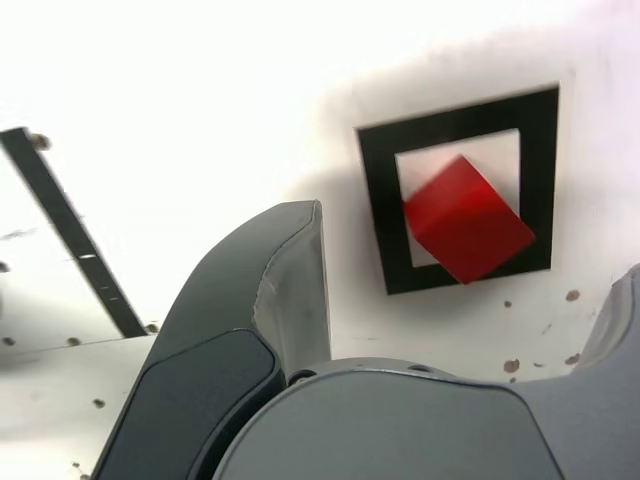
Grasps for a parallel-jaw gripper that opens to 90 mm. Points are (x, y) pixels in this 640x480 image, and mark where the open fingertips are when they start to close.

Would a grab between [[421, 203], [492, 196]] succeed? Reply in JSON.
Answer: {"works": false, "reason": "too_narrow"}

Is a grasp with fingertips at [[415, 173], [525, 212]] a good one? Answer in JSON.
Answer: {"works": true}

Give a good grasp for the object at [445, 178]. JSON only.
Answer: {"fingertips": [[404, 254], [514, 154]]}

